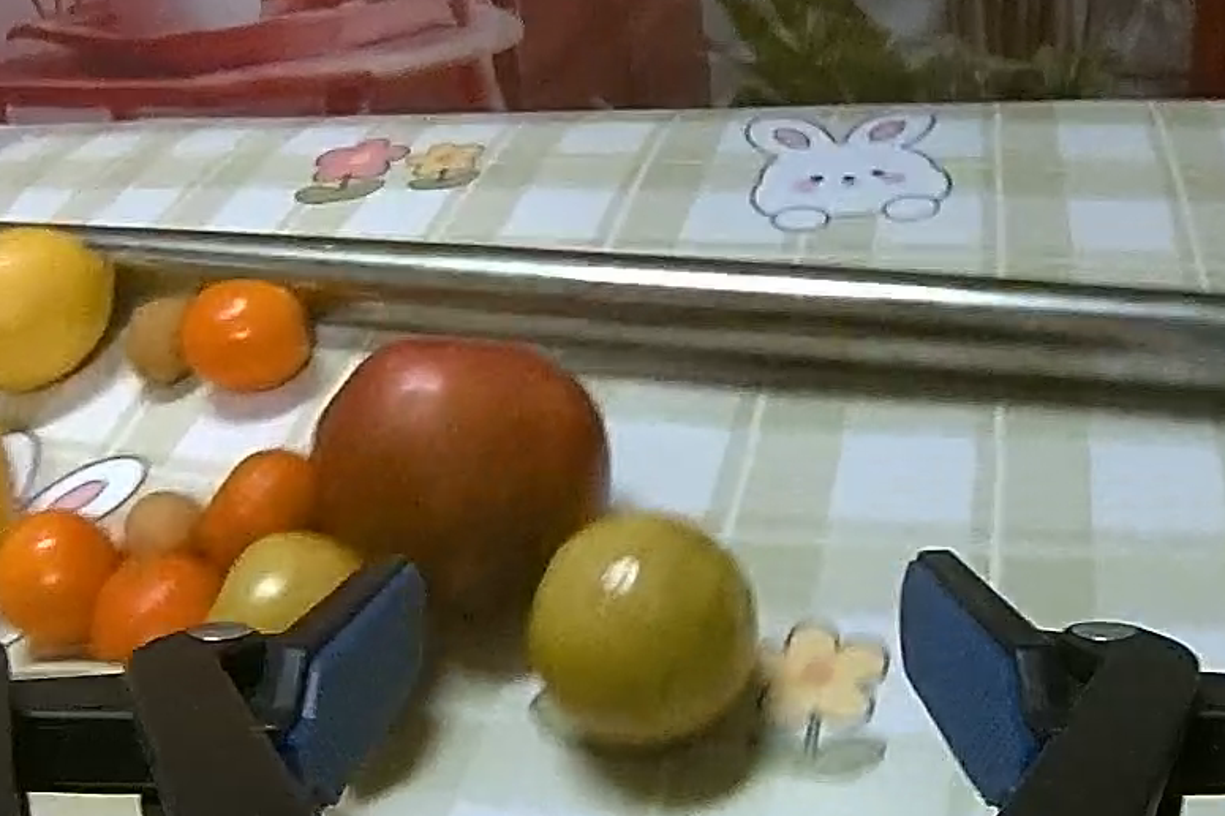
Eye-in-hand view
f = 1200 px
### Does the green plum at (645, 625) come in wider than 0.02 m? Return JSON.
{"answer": true}

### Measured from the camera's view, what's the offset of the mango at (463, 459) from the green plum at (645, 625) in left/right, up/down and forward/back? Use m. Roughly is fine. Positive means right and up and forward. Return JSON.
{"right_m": -0.04, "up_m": 0.03, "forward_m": 0.03}

